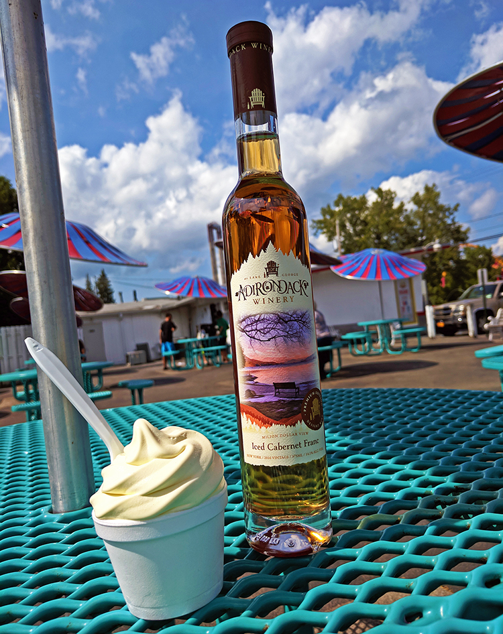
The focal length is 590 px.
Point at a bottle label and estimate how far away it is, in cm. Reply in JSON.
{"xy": [277, 360], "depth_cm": 34.4}
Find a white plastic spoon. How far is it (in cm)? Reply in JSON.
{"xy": [74, 393], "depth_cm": 33.2}
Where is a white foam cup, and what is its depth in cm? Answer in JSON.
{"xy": [168, 558], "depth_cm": 28.1}
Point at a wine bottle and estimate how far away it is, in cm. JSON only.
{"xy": [271, 323], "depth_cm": 34.6}
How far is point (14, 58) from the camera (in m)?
0.415
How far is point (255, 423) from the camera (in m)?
0.350
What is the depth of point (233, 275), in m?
0.362
